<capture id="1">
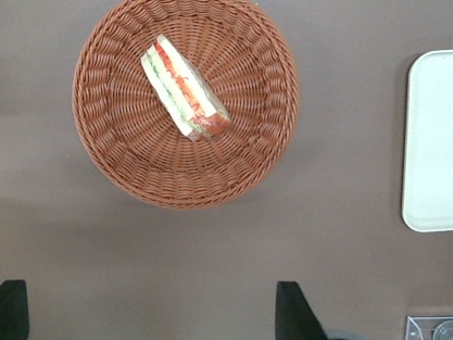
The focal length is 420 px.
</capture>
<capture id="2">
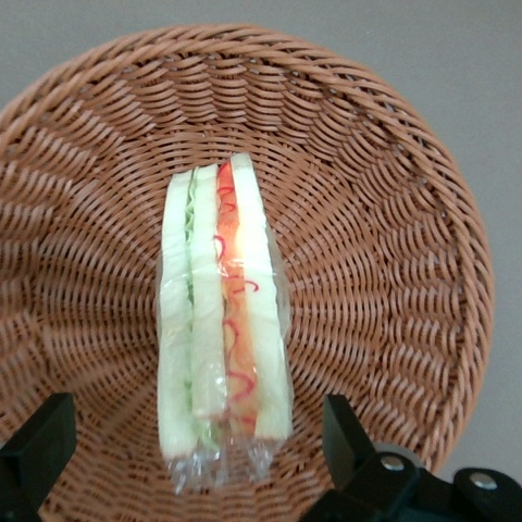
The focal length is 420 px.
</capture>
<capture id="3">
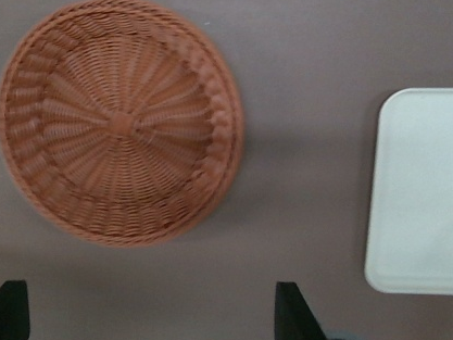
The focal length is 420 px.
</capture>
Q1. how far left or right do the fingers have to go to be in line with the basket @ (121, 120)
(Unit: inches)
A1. left by 2.7

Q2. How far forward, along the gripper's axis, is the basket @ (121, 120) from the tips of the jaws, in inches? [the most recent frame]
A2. 14.9

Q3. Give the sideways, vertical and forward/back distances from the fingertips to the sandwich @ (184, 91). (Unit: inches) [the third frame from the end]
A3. right by 0.4; up by 2.6; forward by 13.6

